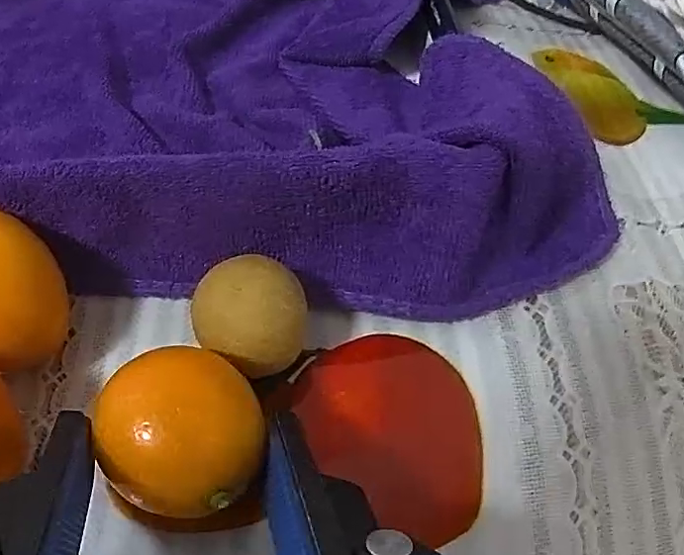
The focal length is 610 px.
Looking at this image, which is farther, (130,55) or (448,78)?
(130,55)

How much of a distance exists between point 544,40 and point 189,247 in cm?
18.9

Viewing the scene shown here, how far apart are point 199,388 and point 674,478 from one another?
0.361 feet

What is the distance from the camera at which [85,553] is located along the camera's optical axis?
0.110 meters

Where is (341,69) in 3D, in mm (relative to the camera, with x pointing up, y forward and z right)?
(71, 205, 2)

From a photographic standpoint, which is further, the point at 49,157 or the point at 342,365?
the point at 49,157

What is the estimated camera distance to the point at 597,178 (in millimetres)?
163

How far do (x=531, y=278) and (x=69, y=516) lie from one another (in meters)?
0.120

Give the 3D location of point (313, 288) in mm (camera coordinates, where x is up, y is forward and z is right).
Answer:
(-3, 147, -7)

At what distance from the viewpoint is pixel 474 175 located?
5.22 inches

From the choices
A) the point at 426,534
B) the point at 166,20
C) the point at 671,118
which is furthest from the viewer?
the point at 166,20

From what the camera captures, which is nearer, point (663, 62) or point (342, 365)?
point (342, 365)

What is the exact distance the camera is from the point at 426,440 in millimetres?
130

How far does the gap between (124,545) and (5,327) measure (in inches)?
2.18

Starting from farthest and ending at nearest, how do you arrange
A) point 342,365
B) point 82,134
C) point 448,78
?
point 82,134 → point 448,78 → point 342,365

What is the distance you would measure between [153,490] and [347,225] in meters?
0.070

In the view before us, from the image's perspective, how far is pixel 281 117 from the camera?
0.178m

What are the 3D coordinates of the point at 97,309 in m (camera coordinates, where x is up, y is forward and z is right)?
(-0.008, 0.150, -0.063)

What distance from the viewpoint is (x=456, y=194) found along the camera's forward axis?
0.133 m

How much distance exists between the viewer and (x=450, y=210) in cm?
13.4

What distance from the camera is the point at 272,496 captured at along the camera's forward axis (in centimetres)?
10.6

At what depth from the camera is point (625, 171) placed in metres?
0.188
